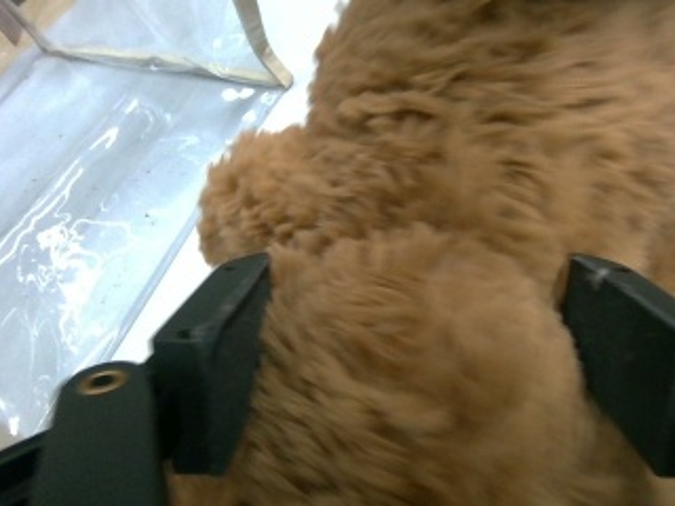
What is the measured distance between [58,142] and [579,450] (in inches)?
13.12

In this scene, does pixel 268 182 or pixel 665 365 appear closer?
pixel 665 365

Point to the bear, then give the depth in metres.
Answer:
[479,159], 0.117 metres

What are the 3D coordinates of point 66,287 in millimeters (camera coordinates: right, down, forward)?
(-139, 18, 248)

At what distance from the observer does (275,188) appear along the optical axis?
0.134 meters

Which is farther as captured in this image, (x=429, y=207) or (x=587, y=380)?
(x=429, y=207)

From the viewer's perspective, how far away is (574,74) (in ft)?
0.417

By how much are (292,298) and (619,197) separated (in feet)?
0.286

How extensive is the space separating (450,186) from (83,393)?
0.090 m

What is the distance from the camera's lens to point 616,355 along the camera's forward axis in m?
0.080

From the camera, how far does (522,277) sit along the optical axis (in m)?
0.096

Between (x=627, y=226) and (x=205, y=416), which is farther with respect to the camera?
(x=627, y=226)

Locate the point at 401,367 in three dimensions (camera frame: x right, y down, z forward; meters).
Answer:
(0.012, 0.022, 0.086)

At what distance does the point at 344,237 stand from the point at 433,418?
48mm

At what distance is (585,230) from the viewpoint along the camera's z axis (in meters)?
0.106

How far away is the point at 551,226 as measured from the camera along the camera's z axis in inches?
4.01

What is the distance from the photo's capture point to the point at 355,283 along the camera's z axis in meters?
0.095

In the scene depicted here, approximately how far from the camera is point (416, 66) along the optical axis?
0.119m
